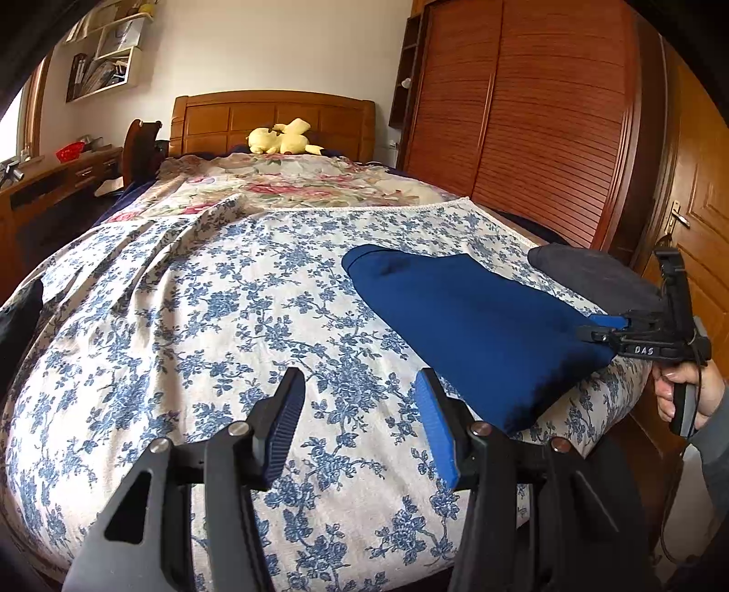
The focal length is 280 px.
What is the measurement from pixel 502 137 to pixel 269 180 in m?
1.06

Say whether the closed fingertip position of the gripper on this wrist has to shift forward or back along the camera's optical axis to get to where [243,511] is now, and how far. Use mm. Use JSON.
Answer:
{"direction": "back", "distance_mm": 85}

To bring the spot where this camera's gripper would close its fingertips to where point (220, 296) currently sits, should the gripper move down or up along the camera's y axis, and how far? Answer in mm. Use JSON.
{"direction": "up", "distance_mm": 44}

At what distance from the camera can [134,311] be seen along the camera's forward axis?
283mm

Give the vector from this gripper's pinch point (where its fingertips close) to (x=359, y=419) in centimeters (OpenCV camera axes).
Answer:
(-0.2, 6.2, 8.9)

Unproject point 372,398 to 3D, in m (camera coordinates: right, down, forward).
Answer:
(0.009, 0.086, 0.243)

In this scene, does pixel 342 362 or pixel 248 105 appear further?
pixel 248 105

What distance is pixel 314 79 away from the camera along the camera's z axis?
1.50 meters

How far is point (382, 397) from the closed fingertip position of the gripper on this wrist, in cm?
12.7

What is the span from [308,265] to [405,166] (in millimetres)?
1516

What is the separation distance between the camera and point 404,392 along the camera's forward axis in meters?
0.25

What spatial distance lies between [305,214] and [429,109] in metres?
1.28

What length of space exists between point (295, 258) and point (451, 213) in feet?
1.91

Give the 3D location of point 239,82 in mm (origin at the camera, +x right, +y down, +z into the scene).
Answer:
(-838, -1501, 1324)

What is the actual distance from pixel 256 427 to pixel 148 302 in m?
0.36

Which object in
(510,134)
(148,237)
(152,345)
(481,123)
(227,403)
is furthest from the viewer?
(481,123)

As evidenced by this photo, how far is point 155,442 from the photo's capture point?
6.1cm

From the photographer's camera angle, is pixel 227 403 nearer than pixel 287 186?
Yes

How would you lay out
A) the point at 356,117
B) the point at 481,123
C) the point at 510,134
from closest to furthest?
the point at 510,134, the point at 481,123, the point at 356,117

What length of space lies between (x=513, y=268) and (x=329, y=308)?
1.528ft

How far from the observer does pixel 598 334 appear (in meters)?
0.22

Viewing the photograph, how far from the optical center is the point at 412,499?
0.534 feet

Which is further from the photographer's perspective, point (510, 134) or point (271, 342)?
point (510, 134)

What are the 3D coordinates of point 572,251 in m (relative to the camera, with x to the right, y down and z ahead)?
(0.486, -0.119, 0.507)

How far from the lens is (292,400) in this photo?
0.10m

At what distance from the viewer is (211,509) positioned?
0.04m

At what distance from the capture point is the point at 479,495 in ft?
0.17
